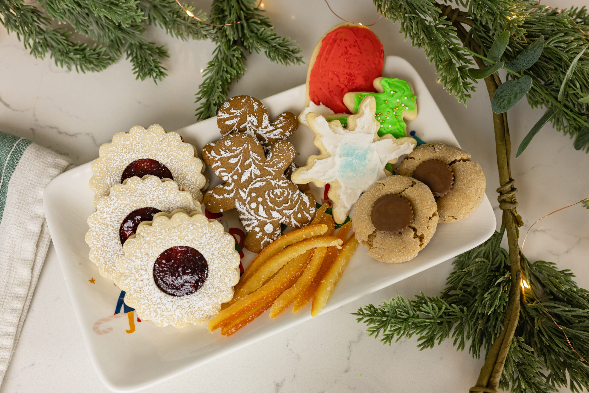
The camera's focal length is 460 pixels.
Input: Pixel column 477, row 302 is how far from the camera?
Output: Pixel column 477, row 302 sits about 30.6 cm away.
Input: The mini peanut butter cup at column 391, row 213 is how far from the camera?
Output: The mini peanut butter cup at column 391, row 213 sits about 29.5 cm away.
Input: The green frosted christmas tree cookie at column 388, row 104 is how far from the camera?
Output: The green frosted christmas tree cookie at column 388, row 104 sits about 31.9 cm away.
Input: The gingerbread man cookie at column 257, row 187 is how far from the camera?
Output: The gingerbread man cookie at column 257, row 187 sits about 31.4 cm away.
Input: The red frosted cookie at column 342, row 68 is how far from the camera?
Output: The red frosted cookie at column 342, row 68 sits about 32.1 cm away.
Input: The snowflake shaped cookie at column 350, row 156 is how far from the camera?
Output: The snowflake shaped cookie at column 350, row 156 sits about 31.8 cm away.
